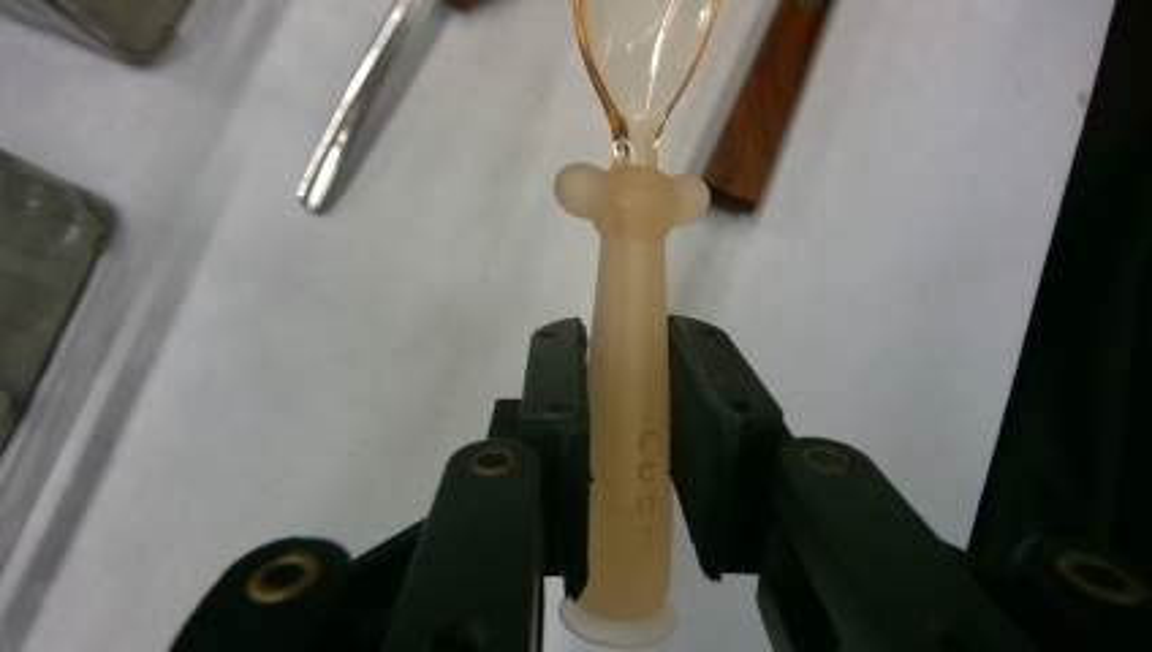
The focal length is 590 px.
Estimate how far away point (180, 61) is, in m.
0.17
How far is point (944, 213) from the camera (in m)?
0.16
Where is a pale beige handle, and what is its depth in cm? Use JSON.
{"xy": [634, 199], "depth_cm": 8.4}
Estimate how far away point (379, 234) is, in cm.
16.1
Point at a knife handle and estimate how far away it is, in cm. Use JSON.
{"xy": [737, 172], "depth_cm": 15.1}
